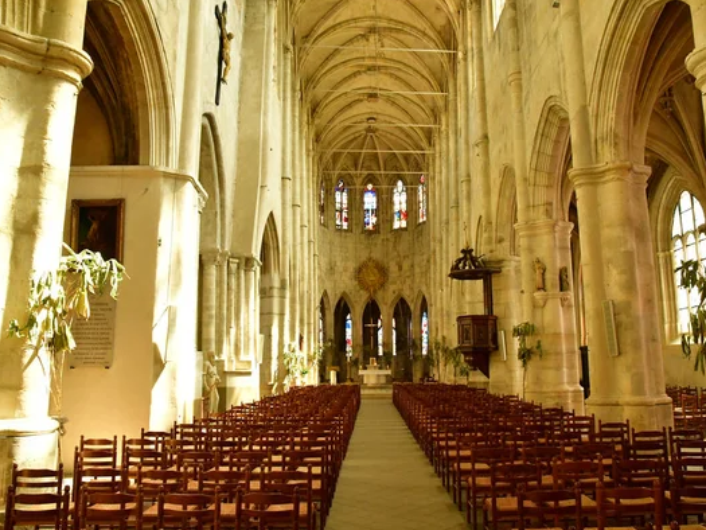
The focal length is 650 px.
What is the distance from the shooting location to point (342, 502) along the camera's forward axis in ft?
26.8

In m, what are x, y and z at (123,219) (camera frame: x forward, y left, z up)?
(11.46, 4.02, 0.79)

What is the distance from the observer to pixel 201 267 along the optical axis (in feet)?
59.1

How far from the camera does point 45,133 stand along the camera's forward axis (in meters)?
7.30

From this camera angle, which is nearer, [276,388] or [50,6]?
[50,6]

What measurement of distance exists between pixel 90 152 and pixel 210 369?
6138 millimetres

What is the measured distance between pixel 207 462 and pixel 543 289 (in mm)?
12340

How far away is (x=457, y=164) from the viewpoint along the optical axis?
32208 millimetres

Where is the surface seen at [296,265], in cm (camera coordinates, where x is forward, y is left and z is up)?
(3312, 287, -3)

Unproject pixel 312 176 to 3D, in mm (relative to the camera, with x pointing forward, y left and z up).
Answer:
(42790, 2648, 5803)

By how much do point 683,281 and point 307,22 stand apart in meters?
29.1

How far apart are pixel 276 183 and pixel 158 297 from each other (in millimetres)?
15777

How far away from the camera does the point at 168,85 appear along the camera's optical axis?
12.4 m

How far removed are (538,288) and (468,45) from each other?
1380cm

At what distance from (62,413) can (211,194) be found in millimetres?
8792

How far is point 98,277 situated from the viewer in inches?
307

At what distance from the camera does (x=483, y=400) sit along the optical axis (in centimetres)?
1599

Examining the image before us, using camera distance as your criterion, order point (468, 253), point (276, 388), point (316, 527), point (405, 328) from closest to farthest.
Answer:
point (316, 527) < point (468, 253) < point (276, 388) < point (405, 328)

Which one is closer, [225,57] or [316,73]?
[225,57]

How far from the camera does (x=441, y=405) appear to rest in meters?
14.6

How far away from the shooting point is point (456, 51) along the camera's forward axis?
3069cm

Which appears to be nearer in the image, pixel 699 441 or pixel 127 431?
pixel 699 441

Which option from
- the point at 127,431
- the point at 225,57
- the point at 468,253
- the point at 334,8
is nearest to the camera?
the point at 127,431
